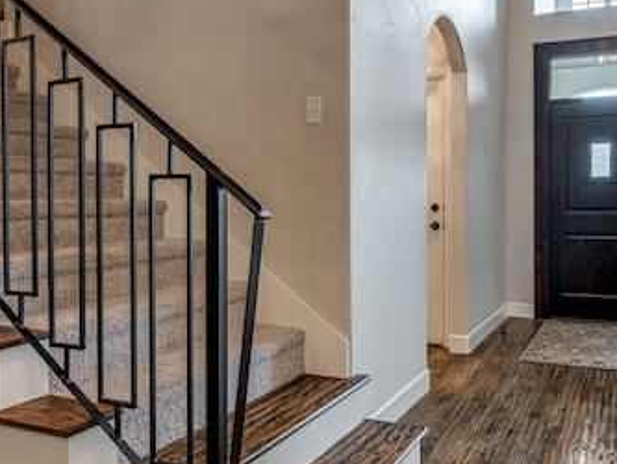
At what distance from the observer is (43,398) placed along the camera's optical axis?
189cm

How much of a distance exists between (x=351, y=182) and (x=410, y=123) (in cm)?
77

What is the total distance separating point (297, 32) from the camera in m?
2.64

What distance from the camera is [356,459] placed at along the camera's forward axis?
229 centimetres

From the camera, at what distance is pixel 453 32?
3.91m

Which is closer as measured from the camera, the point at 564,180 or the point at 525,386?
the point at 525,386

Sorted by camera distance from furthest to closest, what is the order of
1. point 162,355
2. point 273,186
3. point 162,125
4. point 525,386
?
point 525,386 > point 273,186 > point 162,355 > point 162,125

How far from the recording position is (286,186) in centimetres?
272

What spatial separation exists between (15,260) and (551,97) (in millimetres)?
4704

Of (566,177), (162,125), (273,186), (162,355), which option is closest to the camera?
(162,125)

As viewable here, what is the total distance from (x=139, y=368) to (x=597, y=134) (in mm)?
4514

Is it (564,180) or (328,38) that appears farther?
(564,180)

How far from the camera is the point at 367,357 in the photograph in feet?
9.14

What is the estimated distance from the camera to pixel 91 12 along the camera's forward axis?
10.6 feet

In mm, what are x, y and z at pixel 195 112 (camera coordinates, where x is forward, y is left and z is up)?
(2918, 515, 566)

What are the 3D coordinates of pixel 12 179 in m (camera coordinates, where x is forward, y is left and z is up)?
(2.72, 1.22, 0.23)

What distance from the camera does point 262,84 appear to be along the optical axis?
2.74 meters

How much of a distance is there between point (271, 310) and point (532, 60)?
390cm

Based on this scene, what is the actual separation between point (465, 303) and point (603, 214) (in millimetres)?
1861

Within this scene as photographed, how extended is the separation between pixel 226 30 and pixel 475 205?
95.2 inches

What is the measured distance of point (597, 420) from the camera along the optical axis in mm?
2966

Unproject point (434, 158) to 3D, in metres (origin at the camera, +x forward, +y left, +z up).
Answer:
(4.34, -0.94, 0.54)

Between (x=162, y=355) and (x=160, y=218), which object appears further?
(x=160, y=218)
